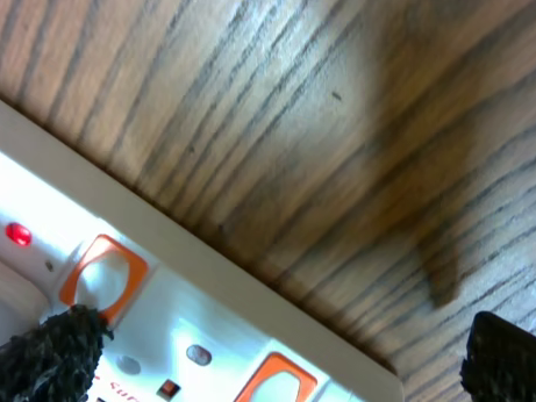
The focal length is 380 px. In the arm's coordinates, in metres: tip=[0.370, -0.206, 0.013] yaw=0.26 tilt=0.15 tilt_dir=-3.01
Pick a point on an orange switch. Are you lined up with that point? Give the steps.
Orange switch: at (105, 273)
Going straight down, the gripper lands at: (296, 283)
Gap right in the picture ≈ -0.045 m
Gap up in the picture ≈ 0.013 m
Picture right, in the arm's axes = (cos(yaw), sin(yaw)) = (cos(0.26), sin(0.26)) = (0.966, 0.257)
Picture up, in the arm's axes = (-sin(yaw), cos(yaw)) = (-0.257, 0.966)
Move = gap right * picture right + gap up * picture up = -0.045 * (0.966, 0.257) + 0.013 * (-0.257, 0.966) = (-0.047, 0.001) m
Target = tip + move = (0.370, -0.206) + (-0.047, 0.001) = (0.323, -0.205) m
Distance to move = sqrt((-0.047)^2 + 0.001^2) = 0.047 m
Lined up (within 0.02 m)? 0.047 >= 0.02, so no
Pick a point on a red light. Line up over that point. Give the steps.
Red light: at (19, 235)
Going straight down, the gripper lands at: (296, 283)
Gap right in the picture ≈ -0.066 m
Gap up in the picture ≈ 0.023 m
Picture right, in the arm's axes = (cos(yaw), sin(yaw)) = (cos(0.26), sin(0.26)) = (0.966, 0.257)
Picture up, in the arm's axes = (-sin(yaw), cos(yaw)) = (-0.257, 0.966)
Move = gap right * picture right + gap up * picture up = -0.066 * (0.966, 0.257) + 0.023 * (-0.257, 0.966) = (-0.070, 0.005) m
Target = tip + move = (0.370, -0.206) + (-0.070, 0.005) = (0.300, -0.201) m
Distance to move = sqrt((-0.070)^2 + 0.005^2) = 0.070 m
Already lined up (within 0.02 m)? 0.070 >= 0.02, so no
